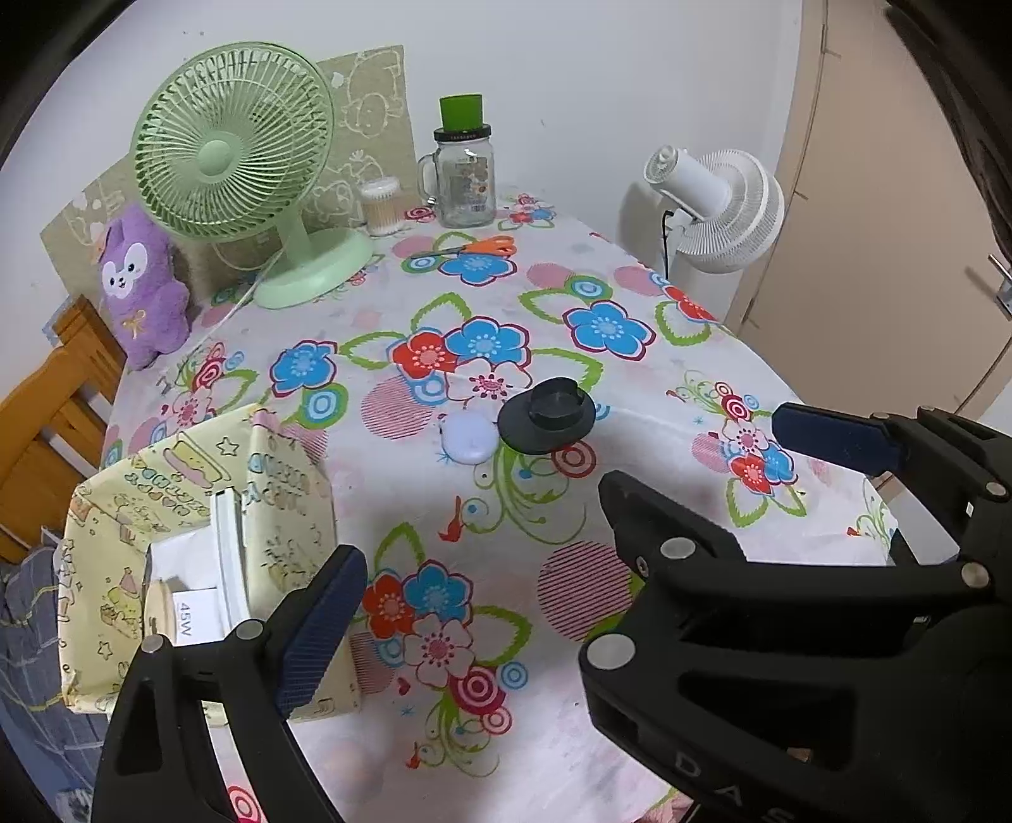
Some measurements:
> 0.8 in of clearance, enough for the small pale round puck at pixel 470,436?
no
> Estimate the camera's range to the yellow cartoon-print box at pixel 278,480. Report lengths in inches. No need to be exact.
roughly 7 in
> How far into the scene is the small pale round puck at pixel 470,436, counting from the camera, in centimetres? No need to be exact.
roughly 26 cm
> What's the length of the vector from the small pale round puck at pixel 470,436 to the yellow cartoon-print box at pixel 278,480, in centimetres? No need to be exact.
roughly 13 cm
